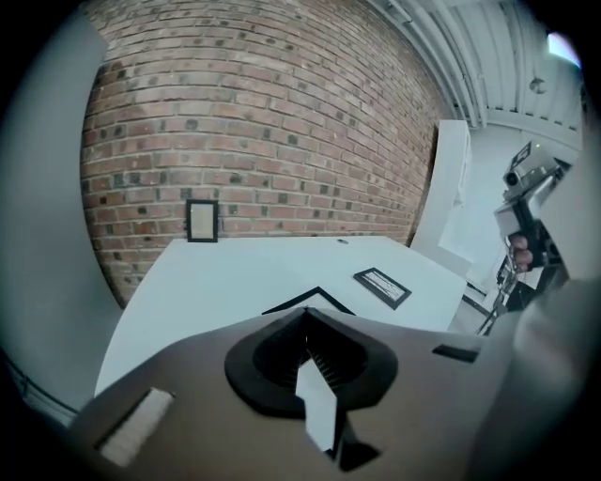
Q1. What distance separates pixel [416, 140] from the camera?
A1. 801 millimeters.

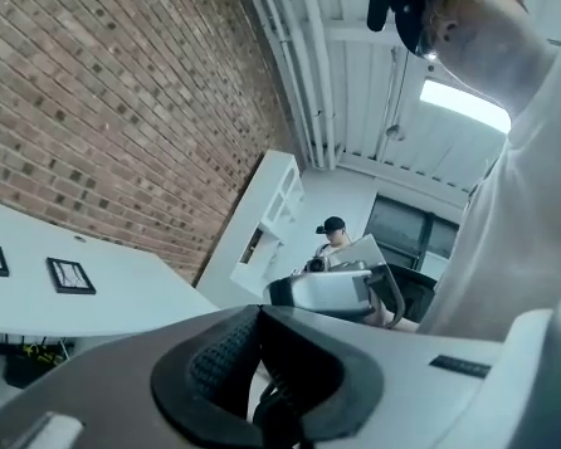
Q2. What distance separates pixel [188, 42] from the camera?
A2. 676 millimeters.

